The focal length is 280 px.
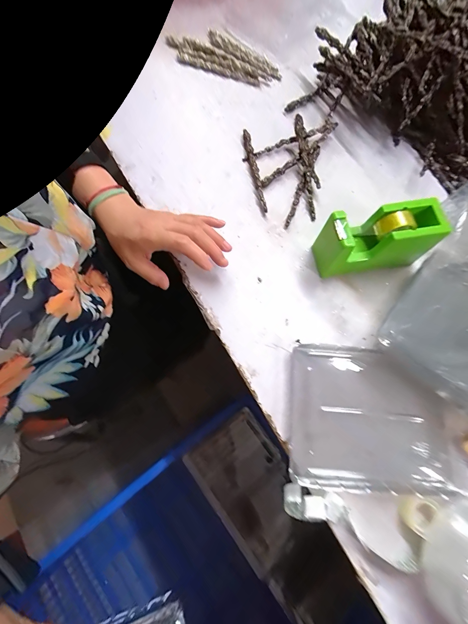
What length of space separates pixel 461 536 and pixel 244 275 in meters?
0.35

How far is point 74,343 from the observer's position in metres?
0.28

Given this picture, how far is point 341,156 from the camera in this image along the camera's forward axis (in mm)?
438

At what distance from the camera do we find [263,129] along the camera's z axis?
440 millimetres

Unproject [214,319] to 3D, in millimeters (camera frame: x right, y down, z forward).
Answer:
(-25, 10, 352)

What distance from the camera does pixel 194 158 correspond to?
439mm

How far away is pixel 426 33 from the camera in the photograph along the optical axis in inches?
14.33

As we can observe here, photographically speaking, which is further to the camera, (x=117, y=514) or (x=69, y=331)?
(x=117, y=514)

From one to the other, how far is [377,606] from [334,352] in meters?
0.24

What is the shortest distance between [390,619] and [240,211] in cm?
47.6

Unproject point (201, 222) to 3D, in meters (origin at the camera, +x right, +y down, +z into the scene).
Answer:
(-0.040, -0.110, 0.344)

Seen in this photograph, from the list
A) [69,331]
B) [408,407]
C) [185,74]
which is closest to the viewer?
[69,331]

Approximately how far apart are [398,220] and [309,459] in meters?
0.28

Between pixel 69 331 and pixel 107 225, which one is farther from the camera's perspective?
pixel 107 225

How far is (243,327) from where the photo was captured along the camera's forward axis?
0.35 meters

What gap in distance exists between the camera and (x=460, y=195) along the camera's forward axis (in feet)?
1.31

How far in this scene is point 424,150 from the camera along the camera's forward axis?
426 mm

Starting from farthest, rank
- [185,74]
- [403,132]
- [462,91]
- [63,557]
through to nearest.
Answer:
1. [63,557]
2. [185,74]
3. [403,132]
4. [462,91]

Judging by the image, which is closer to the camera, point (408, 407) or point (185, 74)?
point (408, 407)

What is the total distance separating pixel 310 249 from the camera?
385 millimetres

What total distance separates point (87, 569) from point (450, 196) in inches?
49.33

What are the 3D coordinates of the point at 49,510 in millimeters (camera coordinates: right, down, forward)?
(-560, 603, 848)

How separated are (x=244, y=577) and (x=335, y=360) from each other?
0.86 m
